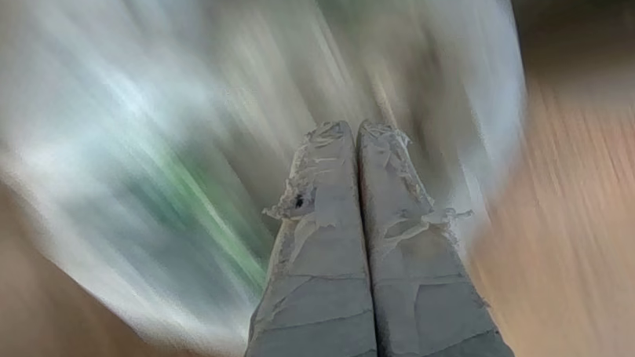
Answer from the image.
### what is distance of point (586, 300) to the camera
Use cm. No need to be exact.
56 cm.

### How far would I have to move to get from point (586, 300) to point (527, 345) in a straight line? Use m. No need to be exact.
0.08 m.

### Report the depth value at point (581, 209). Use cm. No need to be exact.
55 cm.

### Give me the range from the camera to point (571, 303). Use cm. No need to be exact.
56 cm.

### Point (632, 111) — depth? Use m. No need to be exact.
0.55 m.

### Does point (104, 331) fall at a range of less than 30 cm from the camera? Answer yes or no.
No.

